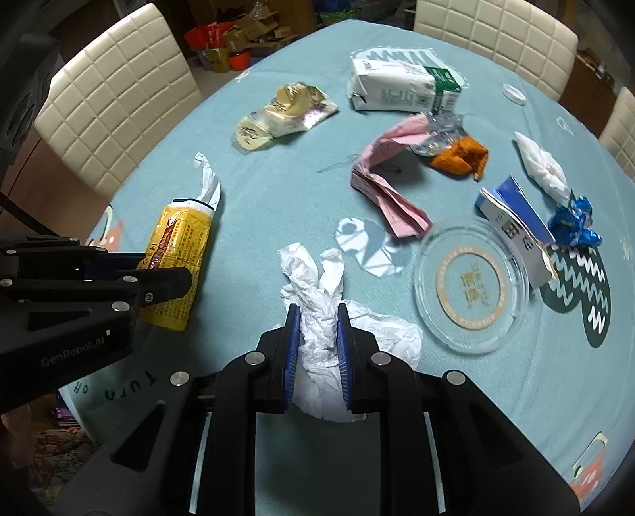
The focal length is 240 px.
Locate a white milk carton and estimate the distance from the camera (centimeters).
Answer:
[401, 87], 17.5 centimeters

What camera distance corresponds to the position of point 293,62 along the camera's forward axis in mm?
264

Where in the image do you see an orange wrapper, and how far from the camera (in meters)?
(460, 157), 0.157 meters

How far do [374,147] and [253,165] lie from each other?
101mm

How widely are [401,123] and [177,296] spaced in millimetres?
179

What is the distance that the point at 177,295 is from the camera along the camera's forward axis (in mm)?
122

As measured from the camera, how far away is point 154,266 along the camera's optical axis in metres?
0.123

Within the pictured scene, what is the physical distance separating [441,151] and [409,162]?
3.0cm

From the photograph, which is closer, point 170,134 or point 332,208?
point 332,208

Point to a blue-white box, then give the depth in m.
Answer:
(512, 222), 0.128 m

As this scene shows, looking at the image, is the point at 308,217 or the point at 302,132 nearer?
the point at 308,217

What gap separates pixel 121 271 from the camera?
0.285 ft

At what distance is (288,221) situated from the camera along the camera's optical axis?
0.165 m

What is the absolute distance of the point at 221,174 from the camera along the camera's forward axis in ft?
0.620

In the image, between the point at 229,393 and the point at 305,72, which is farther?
the point at 305,72

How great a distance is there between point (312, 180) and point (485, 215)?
136 millimetres

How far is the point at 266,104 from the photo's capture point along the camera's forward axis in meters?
0.223

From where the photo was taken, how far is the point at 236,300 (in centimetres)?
14.8

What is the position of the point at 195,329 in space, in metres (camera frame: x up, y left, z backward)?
(-0.049, 0.081, -0.142)

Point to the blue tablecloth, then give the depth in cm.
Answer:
(277, 186), 17.8 cm

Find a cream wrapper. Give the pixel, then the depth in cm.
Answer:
(281, 115), 17.3 cm

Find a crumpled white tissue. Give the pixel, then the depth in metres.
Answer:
(317, 293), 0.114 metres

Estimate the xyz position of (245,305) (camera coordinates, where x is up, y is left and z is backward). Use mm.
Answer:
(-31, 45, -146)
